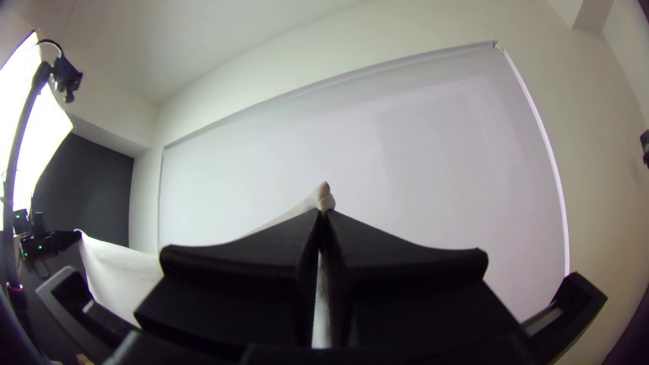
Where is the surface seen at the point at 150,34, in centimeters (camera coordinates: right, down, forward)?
(-93.3, -65.0, 86.6)

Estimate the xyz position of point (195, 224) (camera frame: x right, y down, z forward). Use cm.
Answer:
(-57.6, 31.5, 89.8)

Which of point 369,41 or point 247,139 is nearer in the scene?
point 369,41

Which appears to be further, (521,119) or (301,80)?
(301,80)

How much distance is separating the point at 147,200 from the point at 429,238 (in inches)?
60.70

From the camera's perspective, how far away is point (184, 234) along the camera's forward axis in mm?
923

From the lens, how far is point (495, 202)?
0.495 meters

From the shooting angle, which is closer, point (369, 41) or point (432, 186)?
point (432, 186)

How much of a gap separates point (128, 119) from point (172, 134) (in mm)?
460

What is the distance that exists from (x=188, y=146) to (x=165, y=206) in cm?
37.4

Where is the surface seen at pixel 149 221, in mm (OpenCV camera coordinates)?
(-1088, 420, 1106)

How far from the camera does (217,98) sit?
1040 millimetres

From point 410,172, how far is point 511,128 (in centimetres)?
34.5

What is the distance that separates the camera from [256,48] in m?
1.024

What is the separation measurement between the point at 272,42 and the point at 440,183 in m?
0.911

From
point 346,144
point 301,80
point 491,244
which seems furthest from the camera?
point 301,80

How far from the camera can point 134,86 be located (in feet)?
3.838

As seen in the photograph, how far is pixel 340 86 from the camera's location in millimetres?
770

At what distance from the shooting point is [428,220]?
0.560 m

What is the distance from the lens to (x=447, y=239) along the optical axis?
52.8 cm

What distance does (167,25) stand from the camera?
2.789ft

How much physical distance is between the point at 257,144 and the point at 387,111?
1.585 ft

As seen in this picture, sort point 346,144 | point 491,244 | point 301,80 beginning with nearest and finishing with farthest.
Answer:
point 491,244
point 346,144
point 301,80
